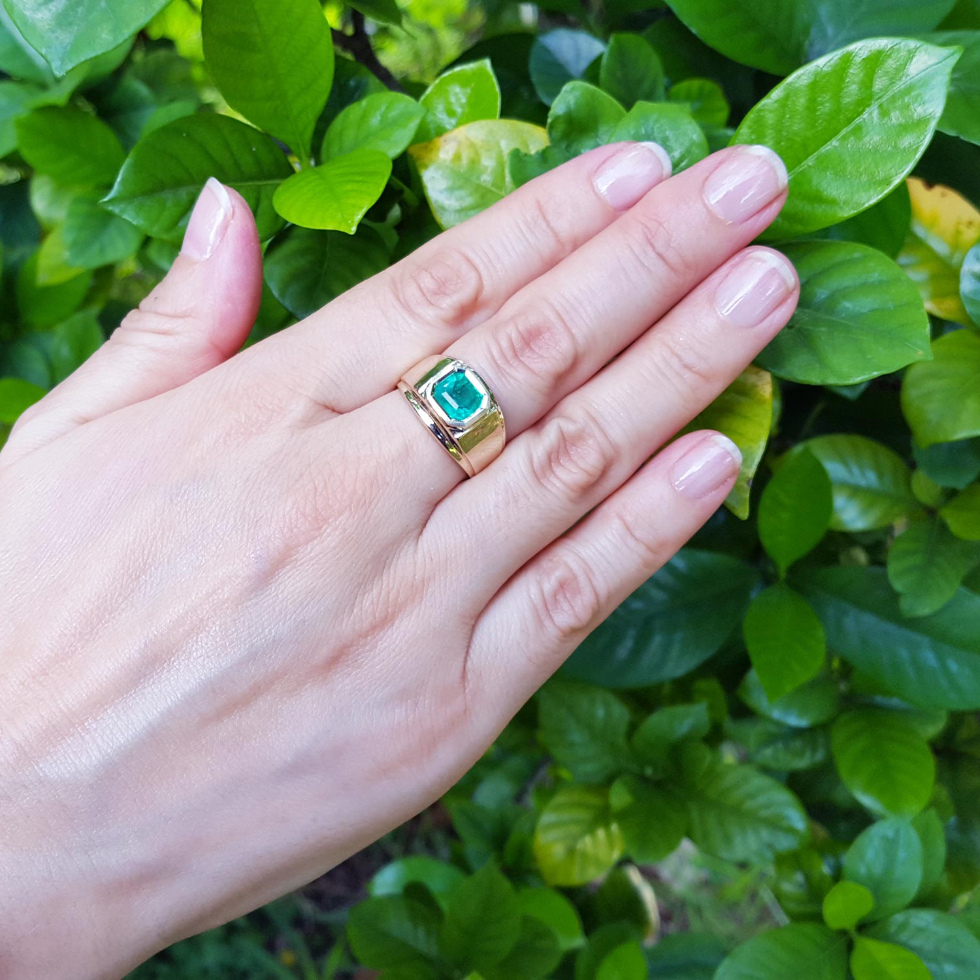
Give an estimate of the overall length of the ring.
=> Approx. 2.4 centimeters
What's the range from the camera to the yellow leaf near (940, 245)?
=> Approx. 22.6 centimeters
